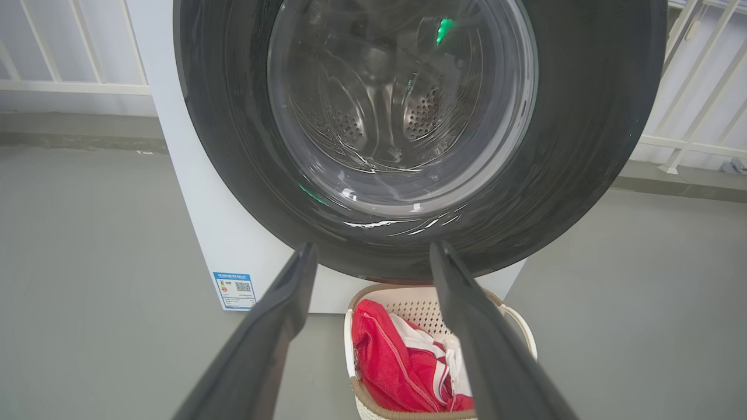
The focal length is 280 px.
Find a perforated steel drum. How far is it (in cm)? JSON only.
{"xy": [425, 108], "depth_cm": 41.8}
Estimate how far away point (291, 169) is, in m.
0.407
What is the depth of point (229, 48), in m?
0.315
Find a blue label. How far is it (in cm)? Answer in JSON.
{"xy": [236, 289], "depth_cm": 57.6}
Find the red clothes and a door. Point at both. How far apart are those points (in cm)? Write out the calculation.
Red clothes: at (390, 361), depth ≈ 46.2 cm
Door: at (583, 116), depth ≈ 30.4 cm
Offset in the image plane ≈ 39.8 cm
Depth offset = 46.2 - 30.4 = 15.8 cm
Total distance = sqrt(offset in the image plane^2 + depth offset^2) = sqrt(39.8^2 + 15.8^2) = 42.8 cm
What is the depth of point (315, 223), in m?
0.437
